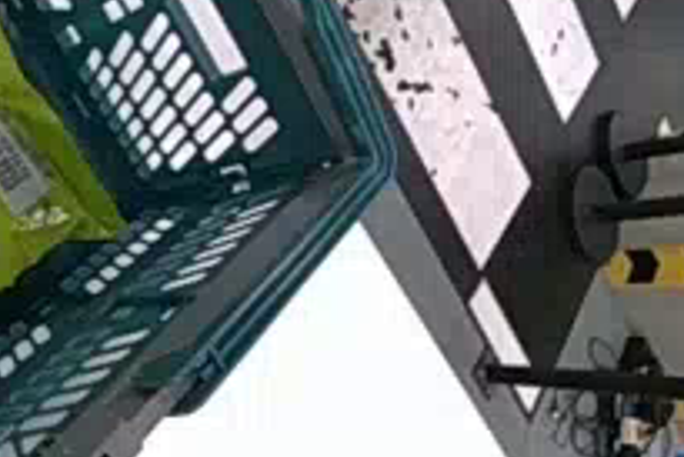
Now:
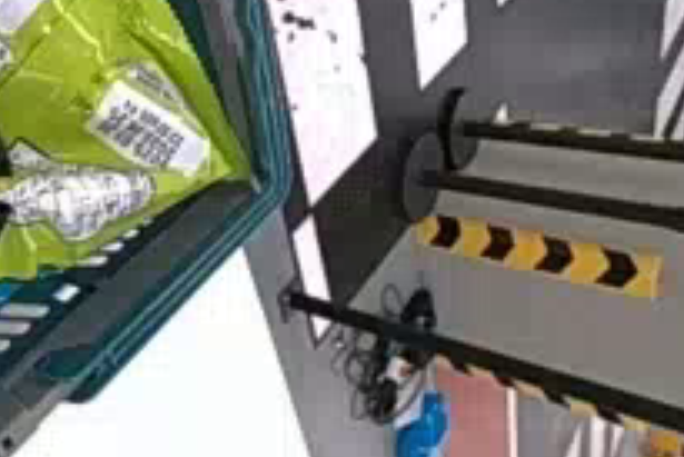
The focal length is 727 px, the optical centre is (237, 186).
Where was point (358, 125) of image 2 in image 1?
[507, 175]
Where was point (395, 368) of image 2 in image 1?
[630, 430]
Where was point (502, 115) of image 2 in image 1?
[665, 129]
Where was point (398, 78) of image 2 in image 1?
[536, 117]
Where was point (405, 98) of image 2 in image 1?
[549, 136]
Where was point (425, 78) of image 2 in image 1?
[565, 110]
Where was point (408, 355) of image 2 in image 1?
[641, 412]
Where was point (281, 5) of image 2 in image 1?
[392, 75]
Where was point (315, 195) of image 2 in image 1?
[482, 257]
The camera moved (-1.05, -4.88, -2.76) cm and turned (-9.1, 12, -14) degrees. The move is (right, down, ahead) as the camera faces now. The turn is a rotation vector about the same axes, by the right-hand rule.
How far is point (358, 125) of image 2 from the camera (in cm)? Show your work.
Match in image 1: (507, 175)
Lens distortion: small
Corrected for the turn = (507, 175) rotated by (9.1, -12, 14) degrees = (355, 108)
Shift in y = 108 - 125 = -17 px
Pixels from centre = 108 - 186 = -78 px
Depth = (focal length × move down - pixels from centre × move ahead) / shift = (727 × (-4.88) - (-78) × (-2.76)) / (-17) = (-3547.76 - 215.28) / (-17) = -3763.04 / (-17) = 221.4 cm
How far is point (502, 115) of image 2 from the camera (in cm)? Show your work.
Match in image 1: (665, 129)
Lens distortion: small
Corrected for the turn = (665, 129) rotated by (9.1, -12, 14) degrees = (500, 103)
Shift in y = 103 - 115 = -12 px
Pixels from centre = 103 - 186 = -83 px
Depth = (focal length × move down - pixels from centre × move ahead) / shift = (727 × (-4.88) - (-83) × (-2.76)) / (-12) = (-3547.76 - 229.08) / (-12) = -3776.84 / (-12) = 314.7 cm
